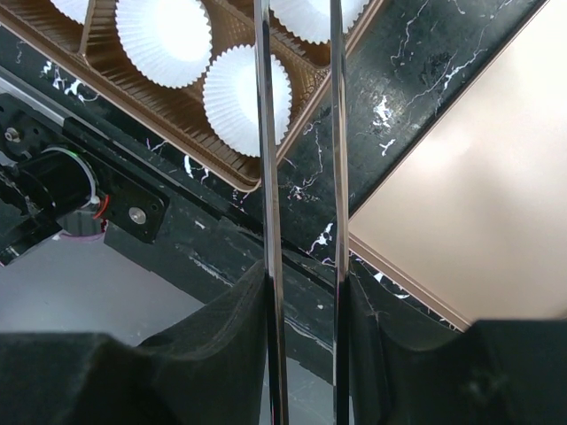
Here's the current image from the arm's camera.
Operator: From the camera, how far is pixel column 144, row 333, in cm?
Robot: 53.1 centimetres
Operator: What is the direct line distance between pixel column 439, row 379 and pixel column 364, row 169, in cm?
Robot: 26.9 centimetres
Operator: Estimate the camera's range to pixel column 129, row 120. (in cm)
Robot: 36.5 centimetres
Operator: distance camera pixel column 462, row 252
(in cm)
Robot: 31.0 centimetres
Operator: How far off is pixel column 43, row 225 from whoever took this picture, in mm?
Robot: 329 millimetres
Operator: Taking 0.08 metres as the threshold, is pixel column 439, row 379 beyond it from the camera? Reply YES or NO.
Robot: NO
